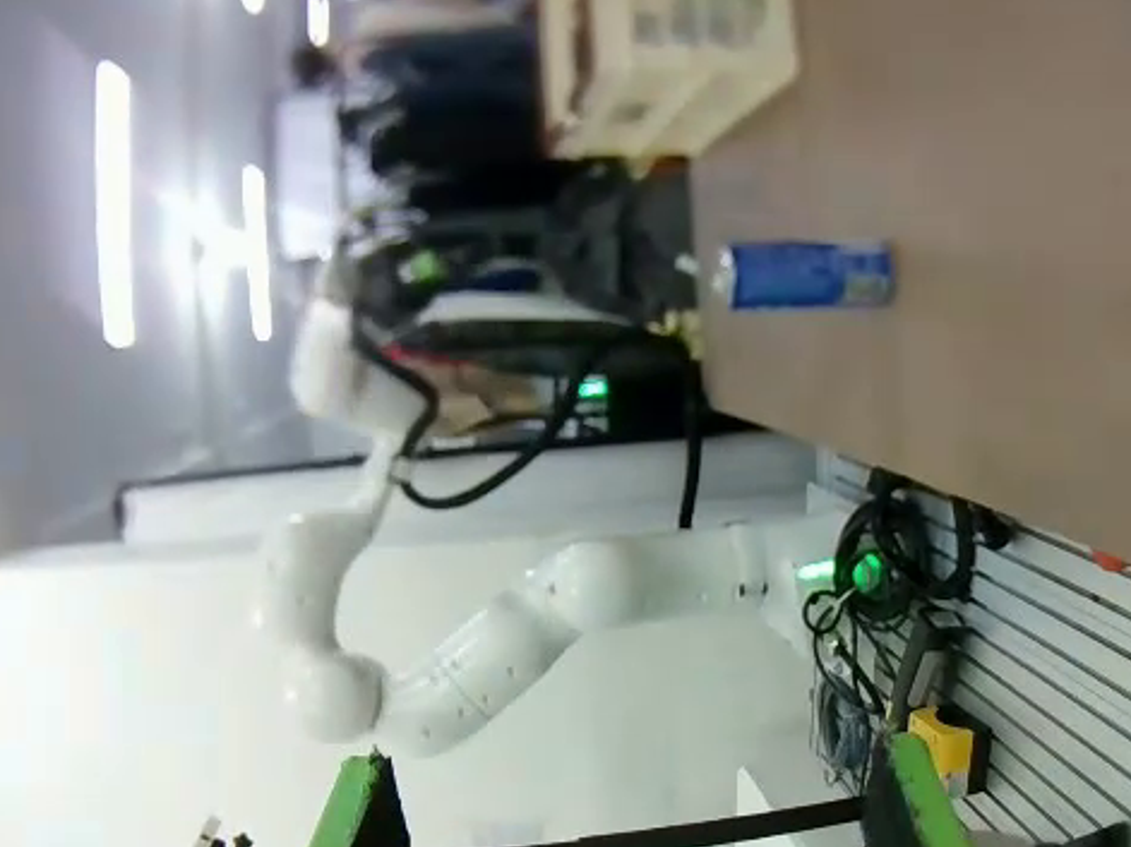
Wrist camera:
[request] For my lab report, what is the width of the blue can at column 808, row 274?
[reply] 4.8 centimeters
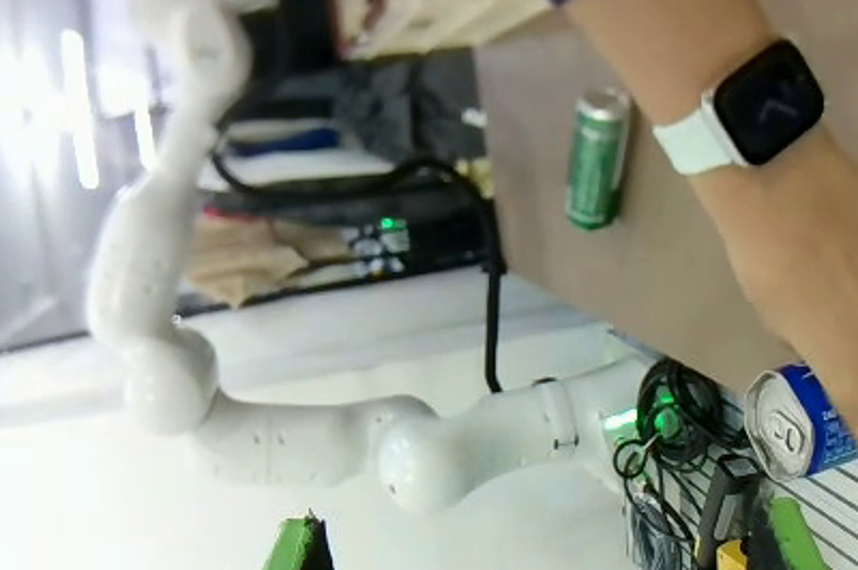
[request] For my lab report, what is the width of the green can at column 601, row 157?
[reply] 5.2 centimeters
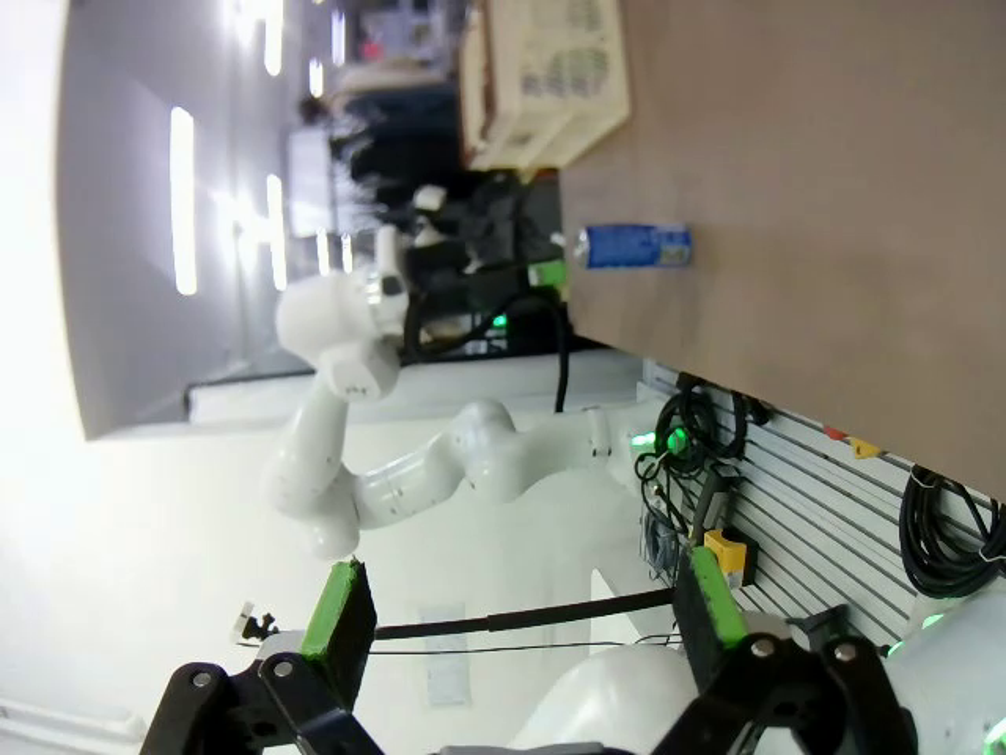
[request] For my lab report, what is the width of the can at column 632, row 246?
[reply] 4.8 centimeters
